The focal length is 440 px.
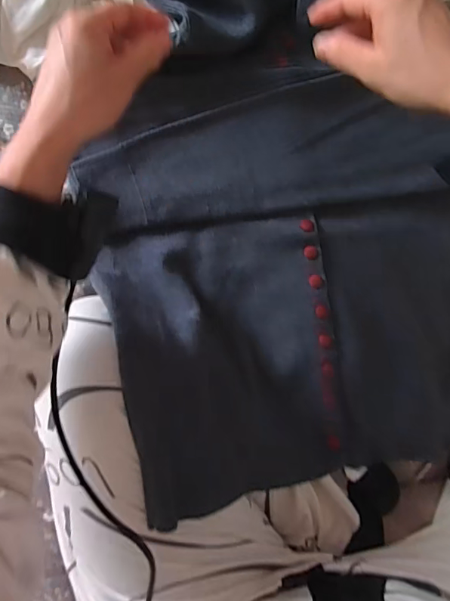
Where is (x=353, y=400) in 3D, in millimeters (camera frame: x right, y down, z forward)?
(134, 96, 517)

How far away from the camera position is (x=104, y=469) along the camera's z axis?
0.40 meters

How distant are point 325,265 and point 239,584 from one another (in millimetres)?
287

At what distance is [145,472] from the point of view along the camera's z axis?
15.56 inches

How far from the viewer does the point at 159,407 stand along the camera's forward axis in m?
0.41

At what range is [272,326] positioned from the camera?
0.49 meters

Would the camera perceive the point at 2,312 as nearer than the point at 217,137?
Yes

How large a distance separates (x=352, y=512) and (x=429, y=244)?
289 mm

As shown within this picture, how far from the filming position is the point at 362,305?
50.1 cm

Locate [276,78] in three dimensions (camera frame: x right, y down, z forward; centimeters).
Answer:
(5.7, -24.5, 44.8)

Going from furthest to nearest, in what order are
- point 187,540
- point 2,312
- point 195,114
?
1. point 195,114
2. point 187,540
3. point 2,312

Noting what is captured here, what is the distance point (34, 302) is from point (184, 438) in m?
0.19

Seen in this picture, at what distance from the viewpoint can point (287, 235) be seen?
1.568 ft

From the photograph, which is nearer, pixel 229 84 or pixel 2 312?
pixel 2 312

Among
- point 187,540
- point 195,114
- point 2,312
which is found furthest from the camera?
point 195,114

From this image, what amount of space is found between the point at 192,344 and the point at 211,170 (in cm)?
18.4

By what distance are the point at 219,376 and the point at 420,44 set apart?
356mm

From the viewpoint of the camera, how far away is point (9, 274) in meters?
0.26

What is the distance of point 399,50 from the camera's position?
0.907 ft

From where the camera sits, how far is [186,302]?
46.6 cm

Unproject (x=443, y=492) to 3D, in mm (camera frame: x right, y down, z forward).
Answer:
(239, 199, 571)

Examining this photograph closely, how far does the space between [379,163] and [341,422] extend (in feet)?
0.91
